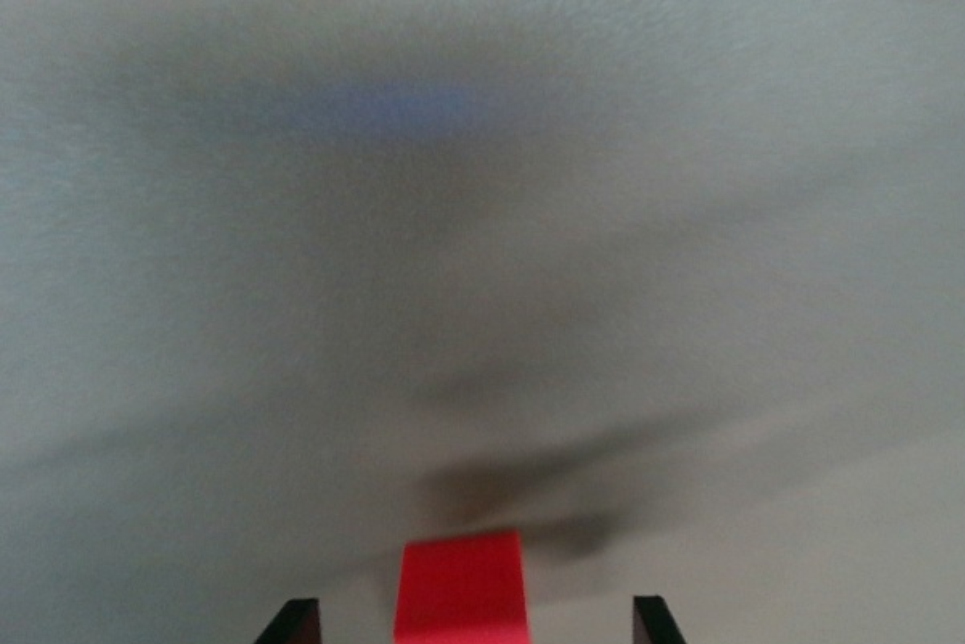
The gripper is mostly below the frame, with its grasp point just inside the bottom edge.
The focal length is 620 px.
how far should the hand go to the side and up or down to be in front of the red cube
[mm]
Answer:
Left by 4mm, down by 4mm
